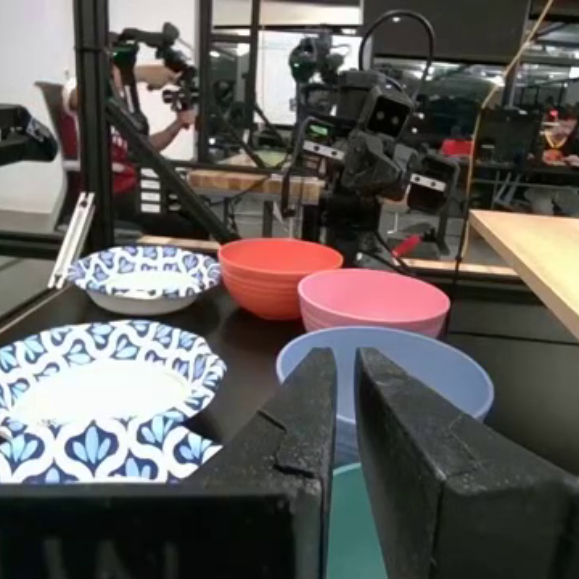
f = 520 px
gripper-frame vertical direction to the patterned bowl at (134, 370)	Down
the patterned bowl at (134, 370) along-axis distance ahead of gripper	0.31 m
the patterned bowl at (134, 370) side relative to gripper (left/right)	Left
